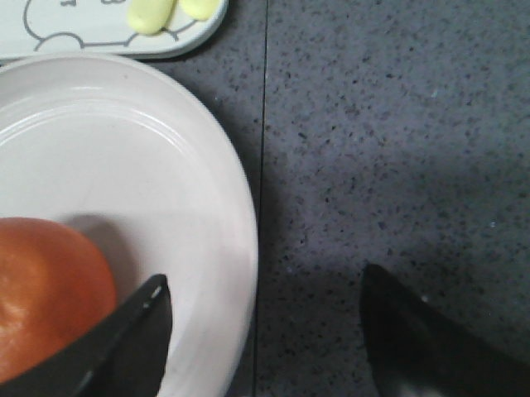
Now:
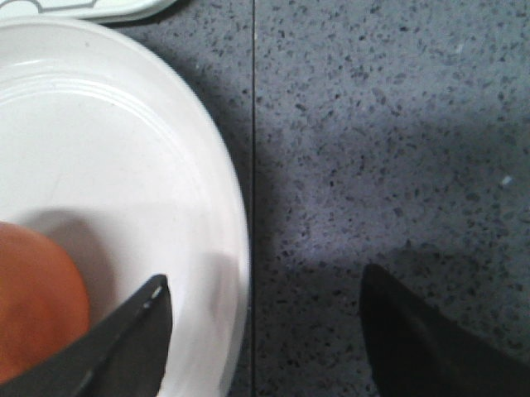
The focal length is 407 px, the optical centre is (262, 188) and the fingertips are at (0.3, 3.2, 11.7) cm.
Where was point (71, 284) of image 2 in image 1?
[102, 277]
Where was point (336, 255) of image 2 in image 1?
[329, 260]
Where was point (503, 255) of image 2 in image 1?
[467, 264]
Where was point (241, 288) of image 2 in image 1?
[249, 285]
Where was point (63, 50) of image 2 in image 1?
[102, 80]
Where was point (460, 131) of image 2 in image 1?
[433, 160]
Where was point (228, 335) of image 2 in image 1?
[236, 326]
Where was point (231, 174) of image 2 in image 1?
[245, 187]
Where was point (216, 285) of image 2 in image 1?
[227, 283]
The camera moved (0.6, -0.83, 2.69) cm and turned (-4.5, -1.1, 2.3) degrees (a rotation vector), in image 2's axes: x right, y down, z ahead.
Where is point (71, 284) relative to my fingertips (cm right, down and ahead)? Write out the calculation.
Match in image 1: (102, 277)
Lens distortion: small
Without the rotation = (102, 277) rotated by (4.5, 1.1, -2.3) degrees = (116, 250)
Disparity in x = 116 - 71 = 45 px
Pixels from centre = 116 - 262 = -146 px
Depth = (focal length * move right - pixels from centre * move ahead) / disparity = (407 * 0.6 - (-146) * 2.69) / 45 = (244.2 - (-392.74)) / 45 = 636.94 / 45 = 14.2 cm
Right of the camera = (x - centre x) * depth / focal length = (71 - 262) * 14.2 / 407 = -6.7 cm
Down from the camera = (y - centre y) * depth / focal length = (284 - 188) * 14.2 / 407 = 3.3 cm
From the fingertips = (right, down, depth) - fingertips = (-6.7, 3.3, 14.2) - (0.3, 3.2, 11.7) = (-7.0, 0.1, 2.5) cm
Between the fingers? no
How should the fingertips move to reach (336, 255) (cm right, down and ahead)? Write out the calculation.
Match in image 1: (329, 260)
Lens distortion: small
Without the rotation = (329, 260) rotated by (4.5, 1.1, -2.3) degrees = (338, 225)
Disparity in y = 225 - 255 = -30 px
Pixels from centre = 225 - 188 = 37 px
Depth = (focal length * move down - pixels from centre * move ahead) / disparity = (407 * (-0.83) - 37 * 2.69) / (-30) = (-337.81 - 99.53) / (-30) = -437.34 / (-30) = 14.6 cm
Right of the camera = (x - centre x) * depth / focal length = (336 - 262) * 14.6 / 407 = 2.7 cm
Down from the camera = (y - centre y) * depth / focal length = (255 - 188) * 14.6 / 407 = 2.4 cm
From the fingertips = (right, down, depth) - fingertips = (2.7, 2.4, 14.6) - (0.3, 3.2, 11.7) = (2.4, -0.8, 2.9) cm
Between the fingers? no
